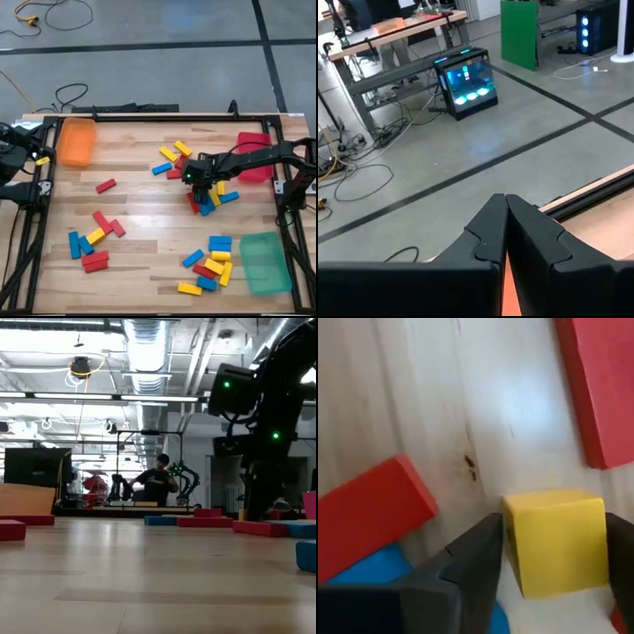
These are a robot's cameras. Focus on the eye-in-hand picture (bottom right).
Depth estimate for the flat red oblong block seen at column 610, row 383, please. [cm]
9.8
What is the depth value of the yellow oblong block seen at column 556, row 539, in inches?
3.3
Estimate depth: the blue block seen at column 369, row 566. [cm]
10.3
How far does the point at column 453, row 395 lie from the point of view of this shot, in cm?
11.2
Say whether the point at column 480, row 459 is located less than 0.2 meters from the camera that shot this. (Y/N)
Y.
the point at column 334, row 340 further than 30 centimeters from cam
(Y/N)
N.
